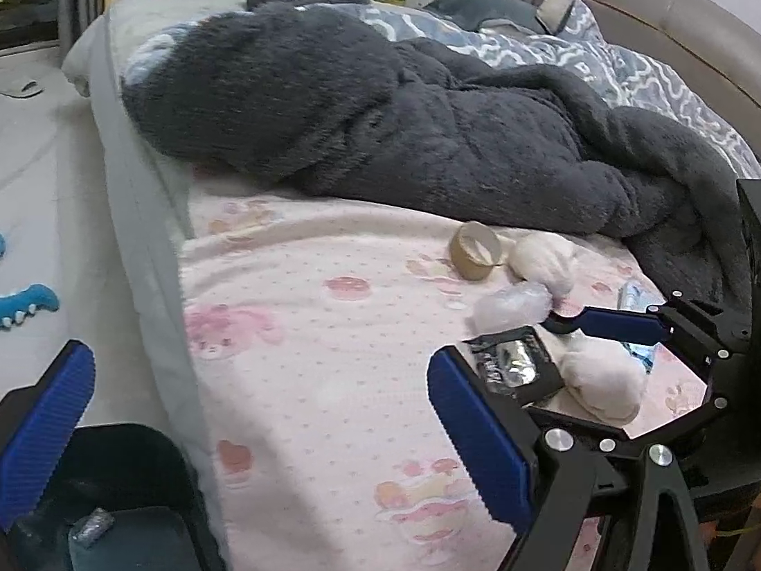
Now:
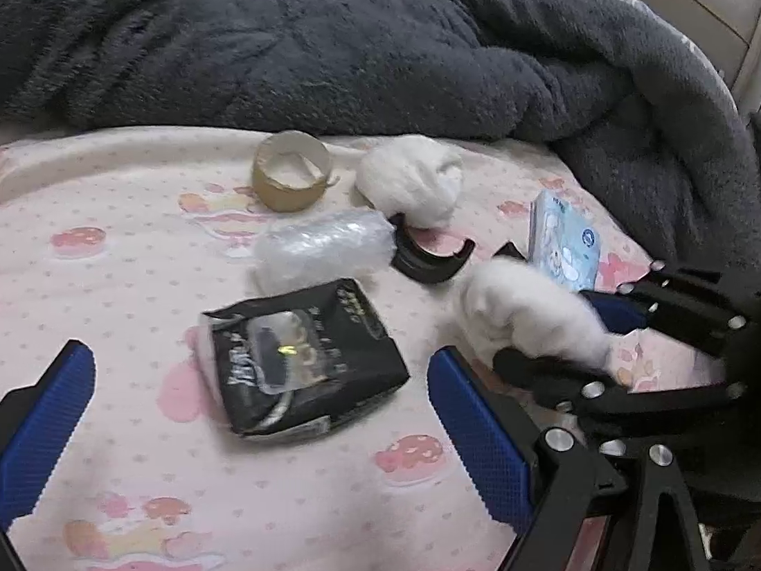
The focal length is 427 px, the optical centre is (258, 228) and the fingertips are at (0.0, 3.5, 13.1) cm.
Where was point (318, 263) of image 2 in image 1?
[517, 314]
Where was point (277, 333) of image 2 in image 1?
[510, 353]
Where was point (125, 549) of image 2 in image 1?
[421, 496]
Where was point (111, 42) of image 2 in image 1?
[357, 132]
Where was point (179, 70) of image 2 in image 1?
[401, 163]
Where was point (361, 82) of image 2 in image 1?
[515, 188]
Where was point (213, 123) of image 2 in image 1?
[417, 207]
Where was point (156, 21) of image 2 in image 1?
[385, 120]
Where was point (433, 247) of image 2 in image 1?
[558, 311]
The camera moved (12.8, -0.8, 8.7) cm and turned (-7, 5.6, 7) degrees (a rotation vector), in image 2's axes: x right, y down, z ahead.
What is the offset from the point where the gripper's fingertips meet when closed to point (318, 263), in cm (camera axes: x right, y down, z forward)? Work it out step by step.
Same point in image 1: (517, 314)
Lens distortion: too large to triangulate
Estimated depth ≈ 17.6 cm
Right of the camera = (x - centre x) * depth / focal length = (318 - 258) * 17.6 / 427 = 2.5 cm
Down from the camera = (y - centre y) * depth / focal length = (263 - 228) * 17.6 / 427 = 1.4 cm
Offset = (right, down, depth) - fingertips = (2.5, 1.4, 17.6) - (0.0, 3.5, 13.1) = (2.5, -2.1, 4.5) cm
If I closed now, would that point be between the fingertips? no
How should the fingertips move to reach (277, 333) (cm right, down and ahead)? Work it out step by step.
Same point in image 1: (510, 353)
Lens distortion: too large to triangulate
Estimated depth ≈ 14.8 cm
Right of the camera = (x - centre x) * depth / focal length = (277 - 258) * 14.8 / 427 = 0.7 cm
Down from the camera = (y - centre y) * depth / focal length = (333 - 228) * 14.8 / 427 = 3.6 cm
Offset = (right, down, depth) - fingertips = (0.7, 3.6, 14.8) - (0.0, 3.5, 13.1) = (0.7, 0.1, 1.7) cm
If I closed now, would that point be between the fingertips? no
